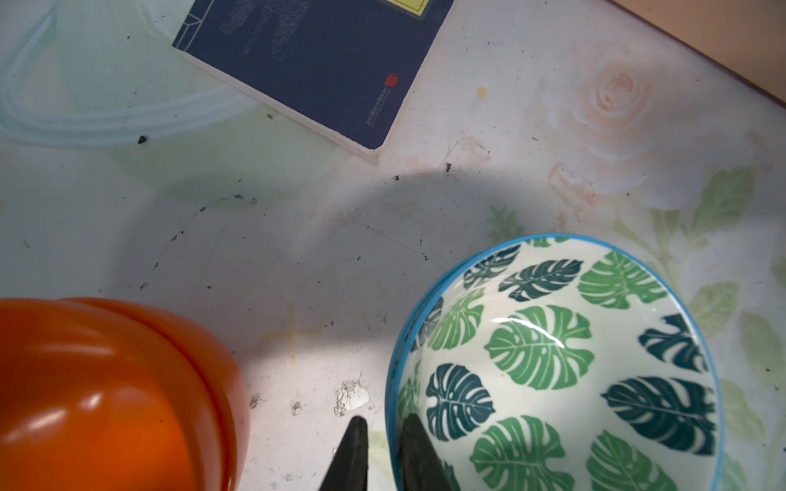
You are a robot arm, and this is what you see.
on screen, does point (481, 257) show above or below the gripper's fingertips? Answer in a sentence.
In the frame, point (481, 257) is above the gripper's fingertips.
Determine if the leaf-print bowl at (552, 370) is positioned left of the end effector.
no
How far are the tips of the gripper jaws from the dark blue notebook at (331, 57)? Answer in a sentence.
Measured at the fingertips, my distance to the dark blue notebook at (331, 57) is 16.2 cm.
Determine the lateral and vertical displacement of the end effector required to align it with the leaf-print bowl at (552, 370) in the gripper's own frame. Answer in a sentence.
It's 8.3 cm to the right and 2.1 cm down in the gripper's frame.
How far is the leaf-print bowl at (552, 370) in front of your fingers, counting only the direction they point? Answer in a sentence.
The fingertips would come level with the leaf-print bowl at (552, 370) after a forward move of 3.6 cm.
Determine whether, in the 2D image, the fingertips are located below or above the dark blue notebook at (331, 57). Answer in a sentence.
The fingertips appear below the dark blue notebook at (331, 57) in the 2D image.
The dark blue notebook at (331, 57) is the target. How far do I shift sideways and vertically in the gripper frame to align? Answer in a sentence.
Move the gripper 2.9 cm to the left and 11.1 cm up.
